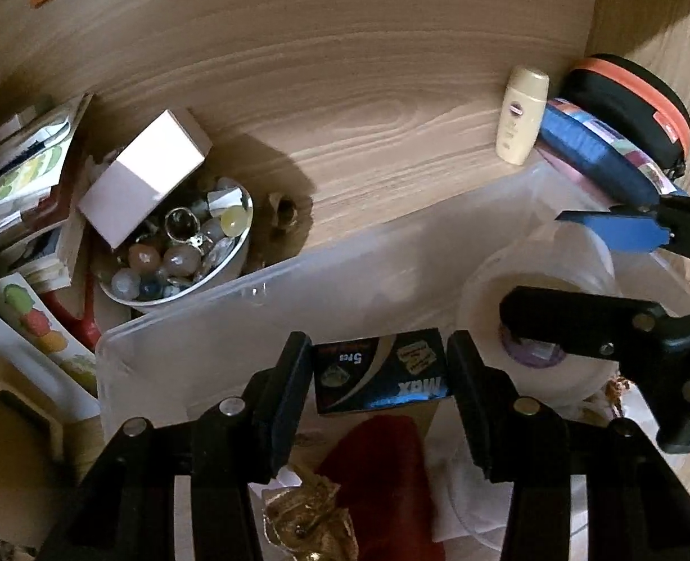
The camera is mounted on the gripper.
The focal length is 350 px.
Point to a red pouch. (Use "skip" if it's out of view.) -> 388,497
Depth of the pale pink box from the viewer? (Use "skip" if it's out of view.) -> 14.4 centimetres
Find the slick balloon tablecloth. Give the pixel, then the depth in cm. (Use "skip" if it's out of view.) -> skip
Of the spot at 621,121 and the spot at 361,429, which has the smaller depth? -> the spot at 361,429
